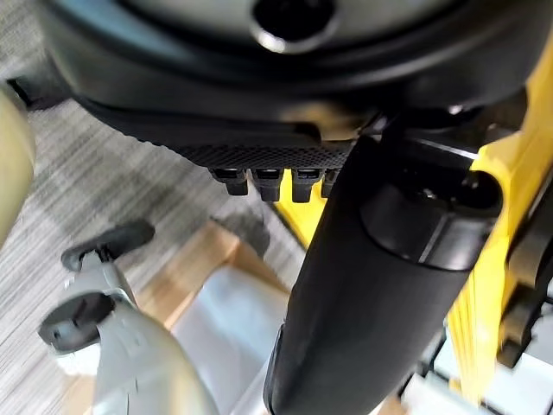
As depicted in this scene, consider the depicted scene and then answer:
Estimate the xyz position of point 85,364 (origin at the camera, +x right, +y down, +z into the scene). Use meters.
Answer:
(-0.226, 0.163, 0.290)

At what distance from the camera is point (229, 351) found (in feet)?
1.222

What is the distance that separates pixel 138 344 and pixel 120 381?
0.120 feet

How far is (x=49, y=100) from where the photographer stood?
0.478 meters

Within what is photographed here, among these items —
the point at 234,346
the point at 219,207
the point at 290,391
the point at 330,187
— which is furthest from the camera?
the point at 219,207

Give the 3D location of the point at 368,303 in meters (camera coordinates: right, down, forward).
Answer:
(0.019, 0.020, 0.061)

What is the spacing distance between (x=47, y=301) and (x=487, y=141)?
77.4 centimetres

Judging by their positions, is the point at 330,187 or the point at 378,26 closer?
the point at 378,26

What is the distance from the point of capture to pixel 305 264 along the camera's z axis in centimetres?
7.4

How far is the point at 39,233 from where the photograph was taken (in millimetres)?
521

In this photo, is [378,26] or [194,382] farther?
[194,382]

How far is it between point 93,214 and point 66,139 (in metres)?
0.154

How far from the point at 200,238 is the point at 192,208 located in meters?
0.074

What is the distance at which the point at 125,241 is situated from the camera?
0.577m

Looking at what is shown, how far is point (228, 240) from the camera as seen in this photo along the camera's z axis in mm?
583

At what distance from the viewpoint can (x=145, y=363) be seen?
0.234 meters

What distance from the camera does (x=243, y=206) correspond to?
70.2cm

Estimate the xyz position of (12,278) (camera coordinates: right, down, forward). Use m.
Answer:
(-0.553, 0.122, 0.517)

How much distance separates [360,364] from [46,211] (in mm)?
673

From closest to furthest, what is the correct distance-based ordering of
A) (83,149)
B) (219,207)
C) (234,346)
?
(234,346) → (83,149) → (219,207)

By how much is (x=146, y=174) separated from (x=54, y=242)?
0.742 ft

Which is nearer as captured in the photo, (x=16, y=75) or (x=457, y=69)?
(x=457, y=69)

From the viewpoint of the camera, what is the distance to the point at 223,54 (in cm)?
4.7
